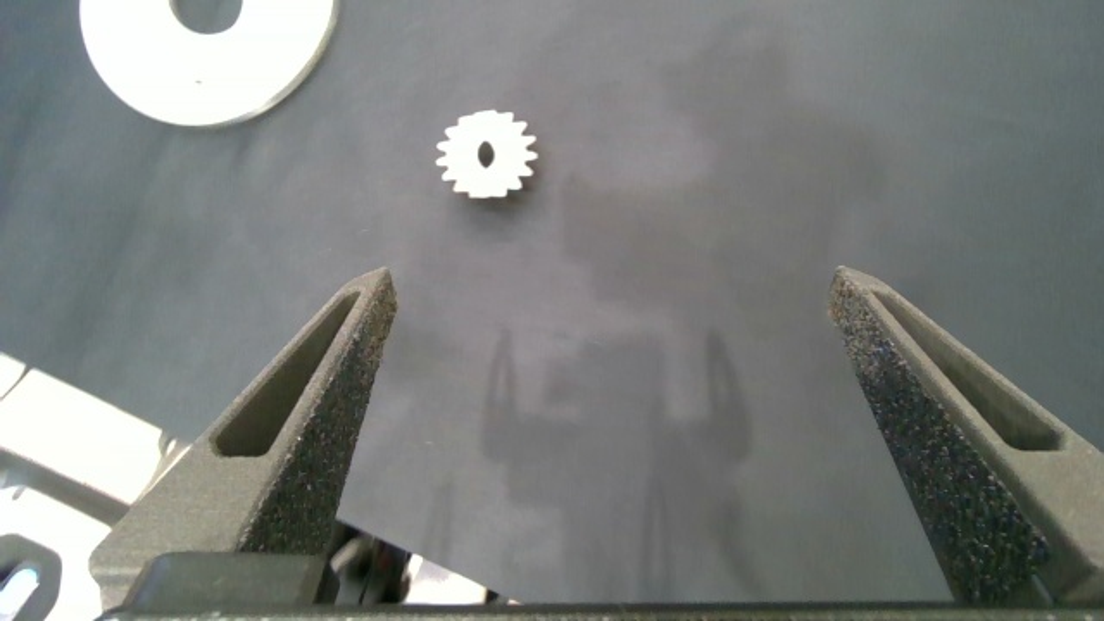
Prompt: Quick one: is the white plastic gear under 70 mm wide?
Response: Yes.

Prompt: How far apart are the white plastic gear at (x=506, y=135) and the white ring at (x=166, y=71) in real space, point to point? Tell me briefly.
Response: Looks like 197 mm.

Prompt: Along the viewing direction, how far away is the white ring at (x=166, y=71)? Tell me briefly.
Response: 301 mm.

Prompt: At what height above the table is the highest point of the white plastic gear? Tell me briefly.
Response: It reaches 24 mm.

